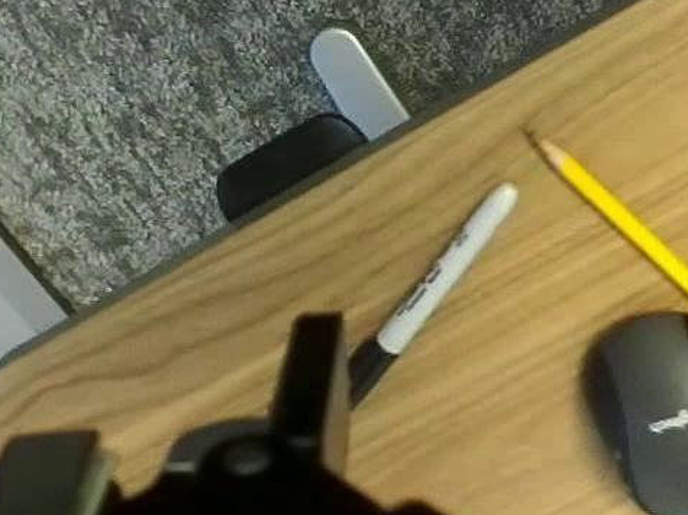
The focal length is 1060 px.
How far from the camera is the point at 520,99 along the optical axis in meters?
0.383

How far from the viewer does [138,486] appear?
48.6cm

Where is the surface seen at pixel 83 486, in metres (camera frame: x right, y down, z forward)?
(-0.026, 0.023, 0.112)

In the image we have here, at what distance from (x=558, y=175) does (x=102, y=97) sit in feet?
2.782

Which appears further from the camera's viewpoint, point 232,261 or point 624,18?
point 232,261

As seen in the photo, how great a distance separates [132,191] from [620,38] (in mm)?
903

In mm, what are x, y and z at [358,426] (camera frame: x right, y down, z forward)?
(7, 72, 455)

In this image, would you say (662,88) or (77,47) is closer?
(662,88)

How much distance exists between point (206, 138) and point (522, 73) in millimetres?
812

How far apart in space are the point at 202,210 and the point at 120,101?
0.146 meters

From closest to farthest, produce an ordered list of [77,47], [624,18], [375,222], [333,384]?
[333,384], [624,18], [375,222], [77,47]

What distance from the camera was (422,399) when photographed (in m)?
0.445

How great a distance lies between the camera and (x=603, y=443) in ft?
1.445

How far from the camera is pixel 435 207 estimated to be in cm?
40.9

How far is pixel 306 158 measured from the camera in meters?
0.442

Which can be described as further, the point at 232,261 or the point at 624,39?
the point at 232,261

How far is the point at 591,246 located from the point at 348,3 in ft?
2.344

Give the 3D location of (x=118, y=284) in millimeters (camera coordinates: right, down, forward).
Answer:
(-261, 31, 1276)

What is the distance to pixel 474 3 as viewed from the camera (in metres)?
1.041

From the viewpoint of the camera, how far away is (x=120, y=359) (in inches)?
18.16

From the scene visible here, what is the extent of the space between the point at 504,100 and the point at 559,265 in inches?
2.77

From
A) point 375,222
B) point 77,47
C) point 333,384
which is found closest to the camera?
point 333,384

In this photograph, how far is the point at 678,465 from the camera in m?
0.404
